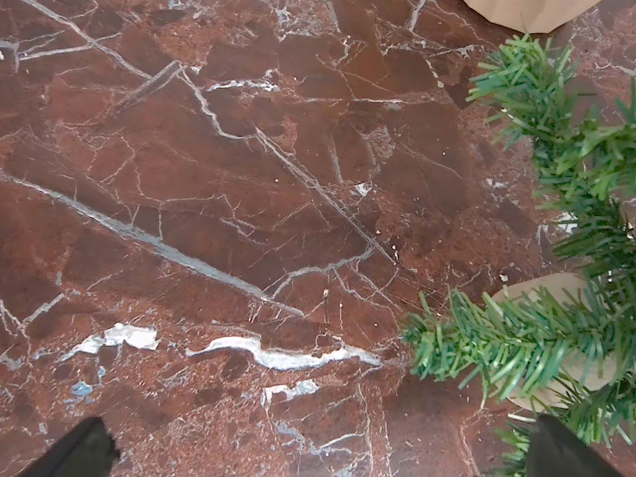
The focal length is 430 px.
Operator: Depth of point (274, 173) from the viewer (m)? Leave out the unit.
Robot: 0.320
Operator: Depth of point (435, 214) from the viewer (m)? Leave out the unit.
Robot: 0.336
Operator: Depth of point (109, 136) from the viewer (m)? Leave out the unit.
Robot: 0.304
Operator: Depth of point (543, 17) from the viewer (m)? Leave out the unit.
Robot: 0.368
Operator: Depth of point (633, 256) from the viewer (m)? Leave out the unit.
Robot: 0.198
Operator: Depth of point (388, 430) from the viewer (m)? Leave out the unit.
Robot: 0.294
